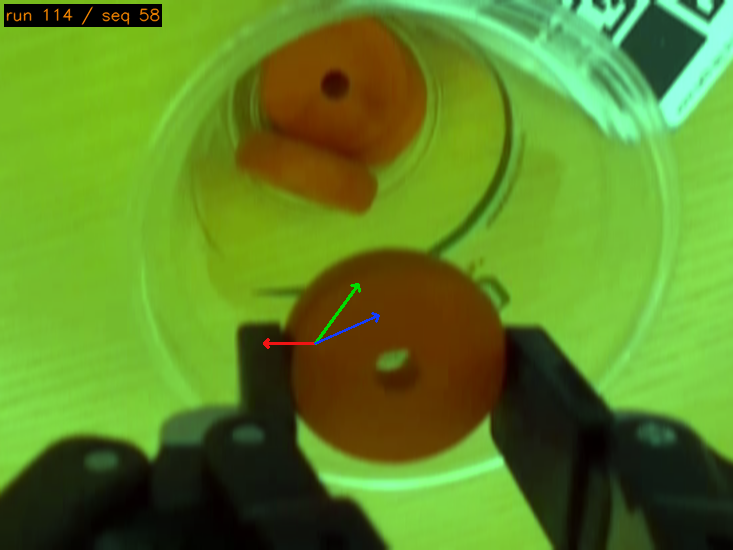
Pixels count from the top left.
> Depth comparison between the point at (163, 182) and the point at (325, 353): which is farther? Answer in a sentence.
From the camera's viewpoint, the farther of the point at (163, 182) and the point at (325, 353) is the point at (163, 182).
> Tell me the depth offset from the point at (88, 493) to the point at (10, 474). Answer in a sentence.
In this image, the point at (10, 474) is behind the point at (88, 493) by roughly 199 millimeters.
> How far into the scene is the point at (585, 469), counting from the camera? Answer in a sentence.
Looking through the camera, the point at (585, 469) is about 139 millimeters away.
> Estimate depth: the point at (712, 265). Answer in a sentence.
The point at (712, 265) appears at a camera distance of 309 millimeters.
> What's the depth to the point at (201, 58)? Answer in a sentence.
The range from the camera to the point at (201, 58) is 260 millimeters.
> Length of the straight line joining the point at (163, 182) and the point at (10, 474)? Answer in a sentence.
Taking depth into account, the point at (163, 182) and the point at (10, 474) are 116 millimeters apart.
